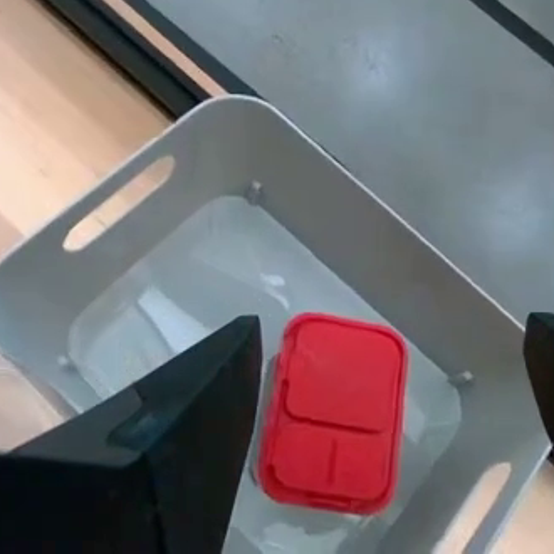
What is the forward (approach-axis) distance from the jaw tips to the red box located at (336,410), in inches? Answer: Approximately 2.5 inches.
